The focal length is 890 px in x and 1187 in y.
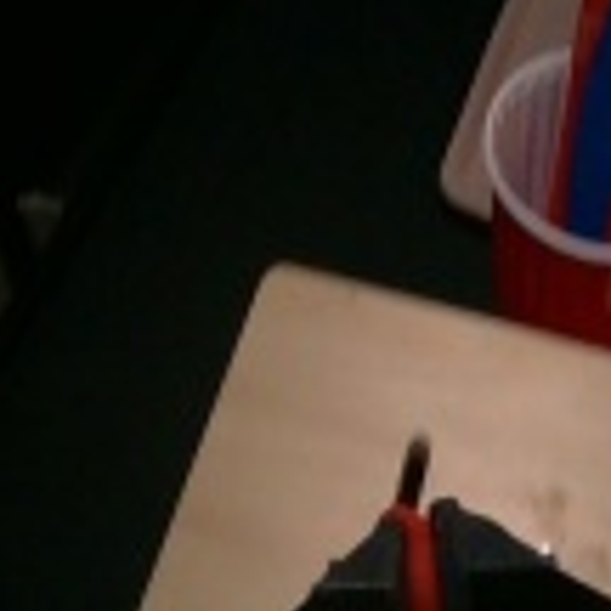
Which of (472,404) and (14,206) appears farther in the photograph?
(14,206)

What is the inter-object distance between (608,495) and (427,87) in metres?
0.28

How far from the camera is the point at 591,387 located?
0.30 m

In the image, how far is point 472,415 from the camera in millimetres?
296

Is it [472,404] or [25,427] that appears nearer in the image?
[472,404]

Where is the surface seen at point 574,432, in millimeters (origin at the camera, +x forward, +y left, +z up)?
(288, -90, -32)

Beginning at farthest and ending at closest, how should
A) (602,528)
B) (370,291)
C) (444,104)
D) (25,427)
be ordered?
(444,104), (25,427), (370,291), (602,528)

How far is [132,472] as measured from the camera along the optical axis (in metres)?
0.41

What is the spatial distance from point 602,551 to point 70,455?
9.80 inches

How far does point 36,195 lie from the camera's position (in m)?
0.47

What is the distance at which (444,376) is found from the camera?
0.30 metres

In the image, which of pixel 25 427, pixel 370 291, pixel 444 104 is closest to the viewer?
pixel 370 291

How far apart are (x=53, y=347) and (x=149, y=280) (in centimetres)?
5.3

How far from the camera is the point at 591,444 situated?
28.5 cm

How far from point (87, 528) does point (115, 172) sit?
171 millimetres

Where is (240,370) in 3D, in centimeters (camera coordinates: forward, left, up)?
(31.4, 2.2, -1.7)

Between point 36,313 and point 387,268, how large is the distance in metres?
0.18

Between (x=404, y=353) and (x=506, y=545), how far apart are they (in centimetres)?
19.2

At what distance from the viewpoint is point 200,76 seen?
0.54 meters

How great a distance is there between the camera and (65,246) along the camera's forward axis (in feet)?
1.57

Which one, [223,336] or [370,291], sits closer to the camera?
[370,291]

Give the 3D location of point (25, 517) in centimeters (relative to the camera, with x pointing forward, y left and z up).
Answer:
(39.9, 12.3, -7.1)

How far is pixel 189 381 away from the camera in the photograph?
0.43 meters
